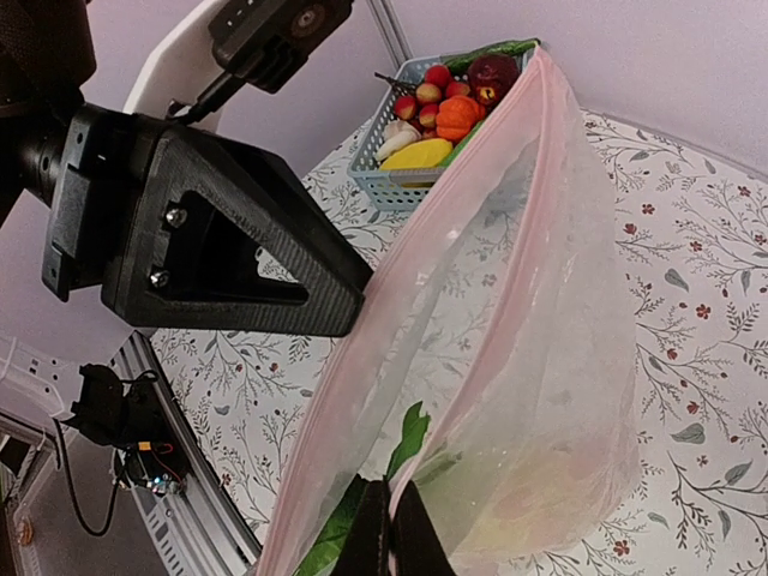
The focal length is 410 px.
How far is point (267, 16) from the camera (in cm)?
10.9
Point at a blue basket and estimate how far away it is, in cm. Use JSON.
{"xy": [399, 189], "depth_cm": 49.8}
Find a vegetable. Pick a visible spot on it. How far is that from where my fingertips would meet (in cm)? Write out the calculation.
Where the fingertips would meet: at (390, 495), depth ~ 9.3 cm
Vegetable: at (427, 153), depth ~ 50.2 cm
Forward = object depth - fingertip depth = 50.2 - 9.3 = 40.9 cm
Right of the fingertips ~ 5.2 cm
Down from the fingertips ~ -22.2 cm
Total distance = sqrt(forward**2 + right**2 + down**2) = sqrt(40.9**2 + 5.2**2 + (-22.2)**2) = 46.8 cm
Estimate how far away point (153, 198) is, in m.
0.109
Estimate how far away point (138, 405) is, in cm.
46.9
